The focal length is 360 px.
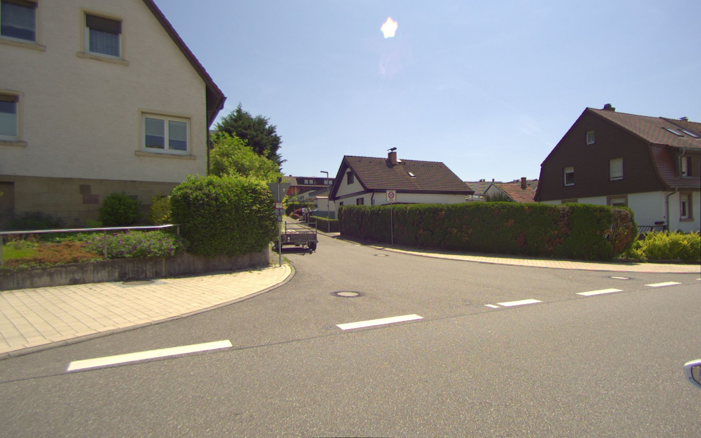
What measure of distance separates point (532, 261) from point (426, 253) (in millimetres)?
4368

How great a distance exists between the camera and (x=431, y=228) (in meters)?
18.1

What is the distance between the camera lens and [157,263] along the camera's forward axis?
898cm

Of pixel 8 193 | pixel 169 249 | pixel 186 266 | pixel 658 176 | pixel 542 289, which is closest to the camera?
pixel 542 289

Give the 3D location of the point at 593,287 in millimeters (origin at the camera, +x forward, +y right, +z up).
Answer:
(8669, 5796, -1517)

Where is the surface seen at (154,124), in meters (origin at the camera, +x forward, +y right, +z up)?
(12.34, -6.82, 3.20)

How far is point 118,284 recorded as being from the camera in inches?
304

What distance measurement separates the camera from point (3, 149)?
33.4ft

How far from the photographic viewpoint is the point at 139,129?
12.0 meters

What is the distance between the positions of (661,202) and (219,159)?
85.0ft

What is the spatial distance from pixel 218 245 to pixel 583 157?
88.4 feet

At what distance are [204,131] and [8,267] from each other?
7.45m

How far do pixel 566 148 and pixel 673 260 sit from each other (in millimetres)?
14550

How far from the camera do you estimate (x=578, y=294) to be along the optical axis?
7.62 metres

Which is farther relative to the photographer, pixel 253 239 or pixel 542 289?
pixel 253 239

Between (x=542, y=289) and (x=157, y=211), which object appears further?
(x=157, y=211)

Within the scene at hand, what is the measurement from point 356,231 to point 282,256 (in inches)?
459

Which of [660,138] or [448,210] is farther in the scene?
[660,138]

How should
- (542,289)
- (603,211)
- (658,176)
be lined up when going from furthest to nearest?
1. (658,176)
2. (603,211)
3. (542,289)

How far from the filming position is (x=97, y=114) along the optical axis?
445 inches

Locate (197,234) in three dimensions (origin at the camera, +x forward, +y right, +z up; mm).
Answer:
(9756, -4221, -323)

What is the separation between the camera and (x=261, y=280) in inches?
347

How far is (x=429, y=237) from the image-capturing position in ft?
59.5
